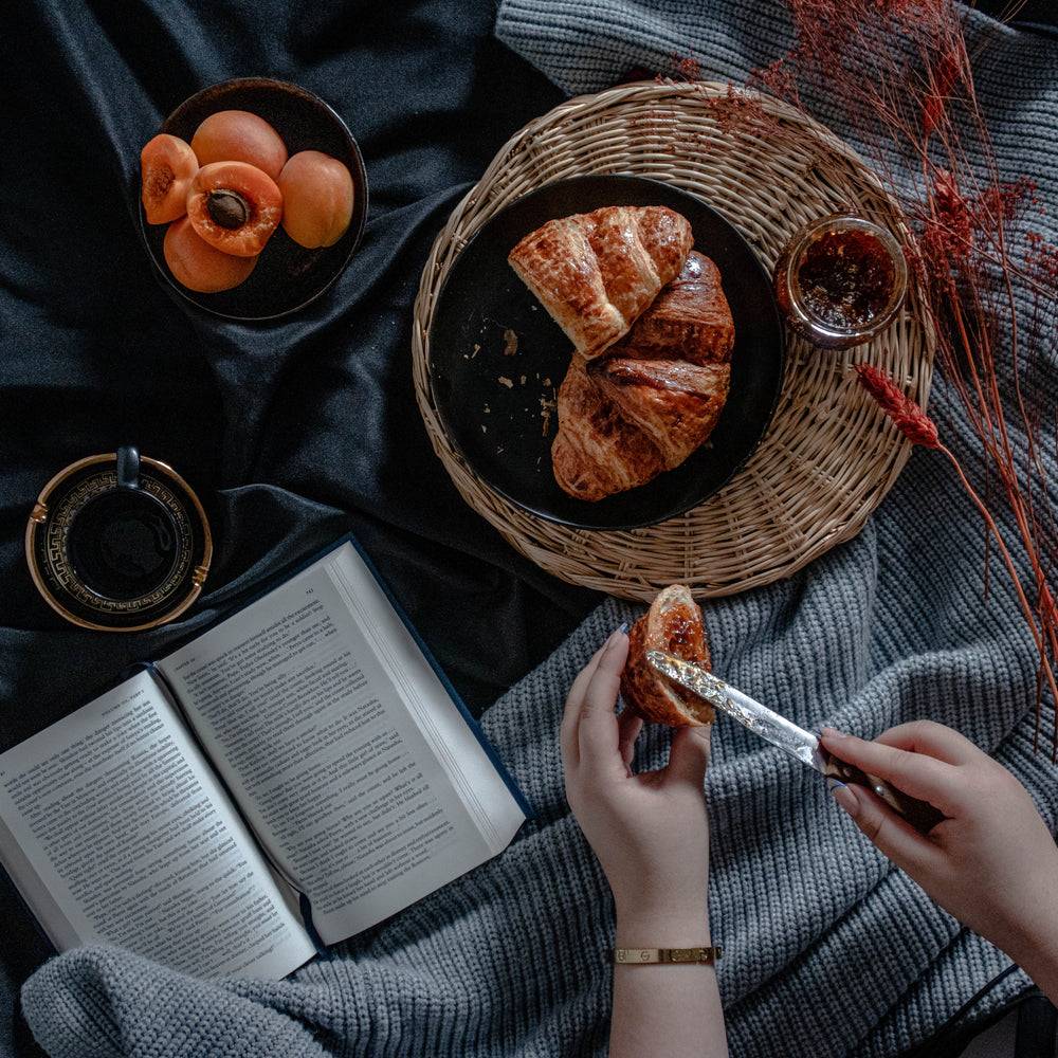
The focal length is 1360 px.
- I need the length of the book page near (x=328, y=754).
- Approximately 214 mm
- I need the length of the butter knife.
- Approximately 191 mm
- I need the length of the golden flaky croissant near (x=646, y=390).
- Approximately 155 mm
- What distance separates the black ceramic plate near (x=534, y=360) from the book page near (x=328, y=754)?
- Approximately 282 mm
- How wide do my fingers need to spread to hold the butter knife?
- Approximately 17 mm
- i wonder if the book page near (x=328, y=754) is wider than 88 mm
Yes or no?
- Yes
